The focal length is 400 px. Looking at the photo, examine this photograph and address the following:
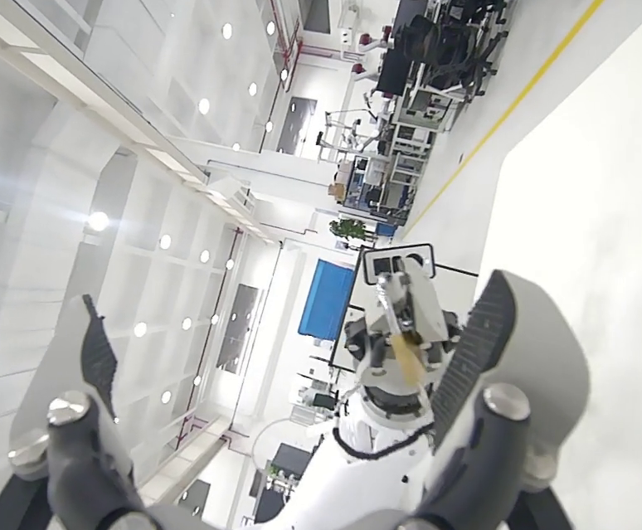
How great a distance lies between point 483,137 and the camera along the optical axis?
3980 mm

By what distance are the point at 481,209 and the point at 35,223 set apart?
162.43 inches

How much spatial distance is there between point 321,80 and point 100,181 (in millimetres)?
4978

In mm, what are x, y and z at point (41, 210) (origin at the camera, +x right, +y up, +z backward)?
(-2747, 563, -3636)

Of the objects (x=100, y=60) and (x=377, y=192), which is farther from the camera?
(x=377, y=192)

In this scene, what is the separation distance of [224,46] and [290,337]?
5134 mm

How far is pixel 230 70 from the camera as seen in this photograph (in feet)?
21.399

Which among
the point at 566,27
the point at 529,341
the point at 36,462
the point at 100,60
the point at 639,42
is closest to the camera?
the point at 36,462

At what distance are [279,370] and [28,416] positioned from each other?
774.2 cm

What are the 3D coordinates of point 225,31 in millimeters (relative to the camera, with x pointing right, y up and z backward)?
(-1405, 3629, -6050)

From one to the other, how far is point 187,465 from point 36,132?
6.162 metres

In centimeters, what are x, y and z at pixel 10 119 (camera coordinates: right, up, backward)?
(-289.1, 140.2, -336.4)

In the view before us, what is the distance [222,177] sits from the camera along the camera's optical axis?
6154mm

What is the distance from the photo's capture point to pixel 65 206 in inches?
158.49

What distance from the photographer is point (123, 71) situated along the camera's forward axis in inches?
161.61

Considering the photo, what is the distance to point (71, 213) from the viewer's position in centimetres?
414.2

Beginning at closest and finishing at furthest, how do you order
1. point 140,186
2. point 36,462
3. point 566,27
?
1. point 36,462
2. point 566,27
3. point 140,186

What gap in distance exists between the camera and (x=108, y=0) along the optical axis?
3955 millimetres

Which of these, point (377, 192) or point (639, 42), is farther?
point (377, 192)

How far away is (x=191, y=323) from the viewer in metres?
7.305

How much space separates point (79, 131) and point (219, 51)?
3.161 m

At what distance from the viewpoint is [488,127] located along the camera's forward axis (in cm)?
393.6
